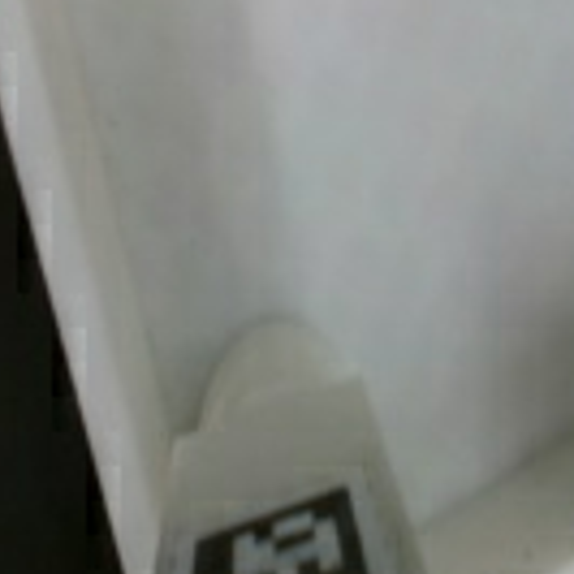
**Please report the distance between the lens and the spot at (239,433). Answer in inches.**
4.0

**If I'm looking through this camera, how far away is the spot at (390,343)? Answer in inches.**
5.4

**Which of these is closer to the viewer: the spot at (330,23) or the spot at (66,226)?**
spot at (66,226)

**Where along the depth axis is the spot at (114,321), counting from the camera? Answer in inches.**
4.4

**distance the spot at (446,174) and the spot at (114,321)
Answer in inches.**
2.6

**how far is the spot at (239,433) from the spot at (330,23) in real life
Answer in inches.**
2.0

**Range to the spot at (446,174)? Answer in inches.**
5.3

